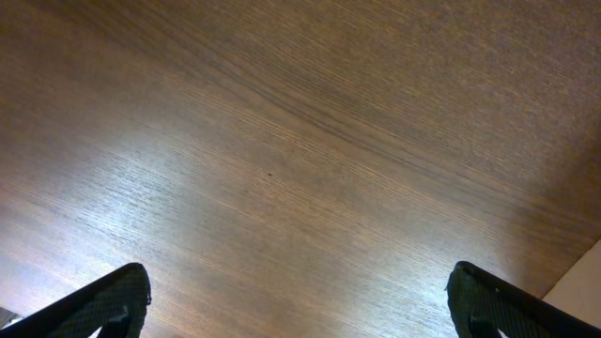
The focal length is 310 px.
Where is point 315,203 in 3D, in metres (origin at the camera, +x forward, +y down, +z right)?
(0.282, 0.031, 0.012)

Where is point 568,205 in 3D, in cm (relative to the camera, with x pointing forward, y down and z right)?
(25.1, 2.9, 22.1)

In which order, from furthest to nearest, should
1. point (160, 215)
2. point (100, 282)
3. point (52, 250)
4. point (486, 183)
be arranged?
point (52, 250), point (160, 215), point (486, 183), point (100, 282)

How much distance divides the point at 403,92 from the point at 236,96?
137 millimetres

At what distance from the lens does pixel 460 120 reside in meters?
0.240

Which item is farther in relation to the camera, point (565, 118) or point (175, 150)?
point (175, 150)

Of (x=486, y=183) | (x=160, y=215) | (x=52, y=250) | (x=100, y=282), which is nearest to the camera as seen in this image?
(x=100, y=282)

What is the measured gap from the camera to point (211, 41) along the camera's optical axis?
24.6 centimetres

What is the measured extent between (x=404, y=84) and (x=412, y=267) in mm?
170

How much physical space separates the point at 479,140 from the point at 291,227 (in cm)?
17.9

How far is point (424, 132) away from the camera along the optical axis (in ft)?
0.811

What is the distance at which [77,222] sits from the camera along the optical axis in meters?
0.329

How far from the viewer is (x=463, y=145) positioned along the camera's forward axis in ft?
0.808

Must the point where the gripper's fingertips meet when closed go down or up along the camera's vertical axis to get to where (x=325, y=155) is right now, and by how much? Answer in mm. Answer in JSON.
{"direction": "up", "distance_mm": 46}

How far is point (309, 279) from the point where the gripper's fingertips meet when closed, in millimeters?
230

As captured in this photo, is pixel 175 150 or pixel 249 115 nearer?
pixel 249 115

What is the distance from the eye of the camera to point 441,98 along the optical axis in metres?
0.237

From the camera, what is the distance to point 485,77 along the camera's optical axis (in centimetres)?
22.7

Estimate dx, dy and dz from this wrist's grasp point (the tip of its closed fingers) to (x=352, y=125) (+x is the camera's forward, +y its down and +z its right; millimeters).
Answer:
(158, -71, 42)

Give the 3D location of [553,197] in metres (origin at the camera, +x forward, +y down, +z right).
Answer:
(0.250, 0.023, 0.208)

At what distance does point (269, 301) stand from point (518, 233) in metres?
0.250

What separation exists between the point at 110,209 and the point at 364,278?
0.272 m

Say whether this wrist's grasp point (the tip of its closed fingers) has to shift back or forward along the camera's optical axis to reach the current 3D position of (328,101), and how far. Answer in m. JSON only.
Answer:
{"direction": "forward", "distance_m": 0.154}

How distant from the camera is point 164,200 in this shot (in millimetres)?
304

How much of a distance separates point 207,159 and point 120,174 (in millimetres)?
95

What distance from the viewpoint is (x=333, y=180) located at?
0.272 m

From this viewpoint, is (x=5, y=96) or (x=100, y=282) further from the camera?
(x=5, y=96)
